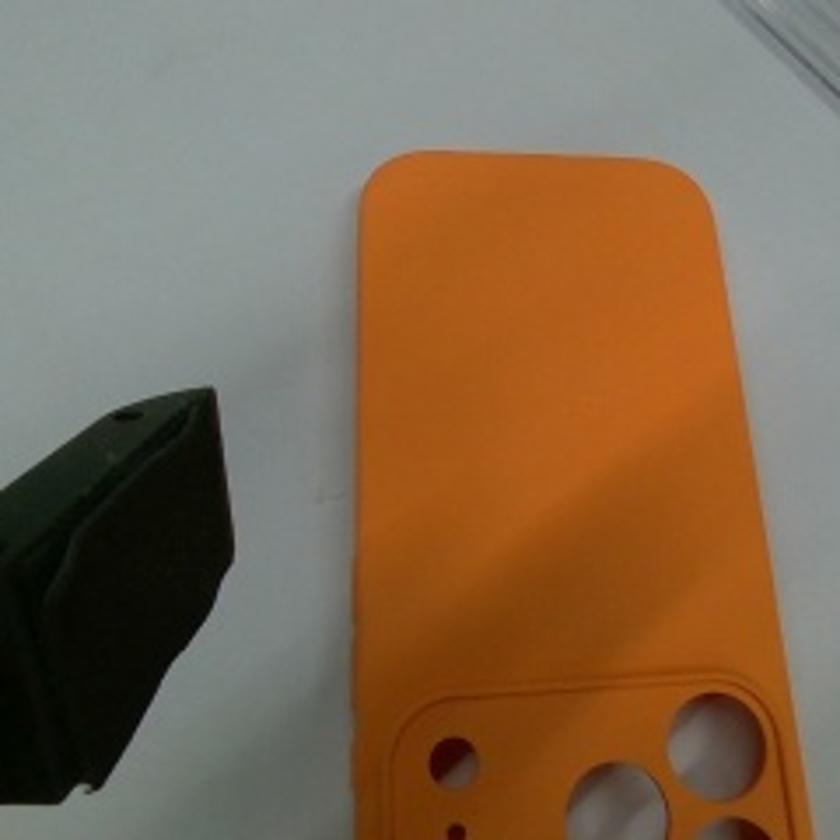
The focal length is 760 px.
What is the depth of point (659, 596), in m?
0.13
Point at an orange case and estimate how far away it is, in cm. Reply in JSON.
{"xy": [561, 488], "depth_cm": 13.9}
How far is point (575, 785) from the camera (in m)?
0.13
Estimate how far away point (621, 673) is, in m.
0.13
